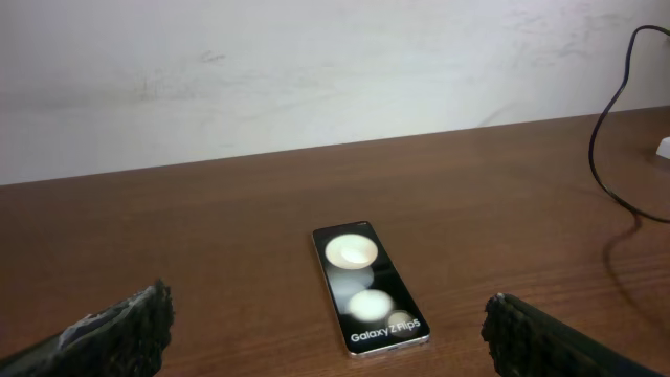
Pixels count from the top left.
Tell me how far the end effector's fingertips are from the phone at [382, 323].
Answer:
0.211 meters
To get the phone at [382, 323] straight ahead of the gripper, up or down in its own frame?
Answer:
down
